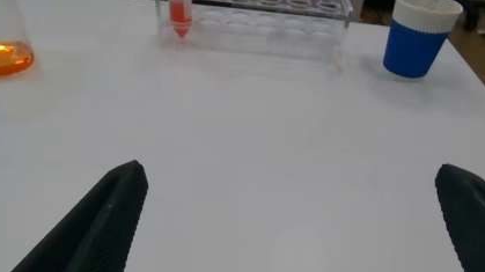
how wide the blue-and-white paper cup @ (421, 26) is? 2.5 in.
